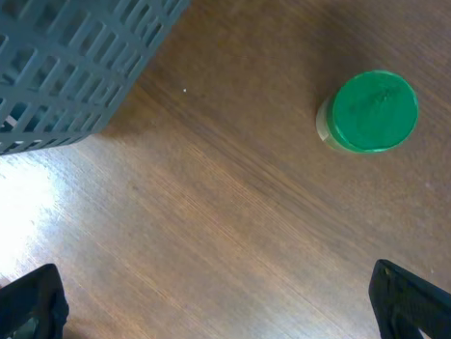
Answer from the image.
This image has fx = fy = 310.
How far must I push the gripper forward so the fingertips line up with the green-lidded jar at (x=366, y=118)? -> 17.5 centimetres
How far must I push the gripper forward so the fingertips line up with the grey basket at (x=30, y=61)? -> 12.1 centimetres
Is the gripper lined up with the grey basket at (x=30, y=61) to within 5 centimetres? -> no
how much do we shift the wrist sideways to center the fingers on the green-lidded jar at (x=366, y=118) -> right by 12.0 centimetres
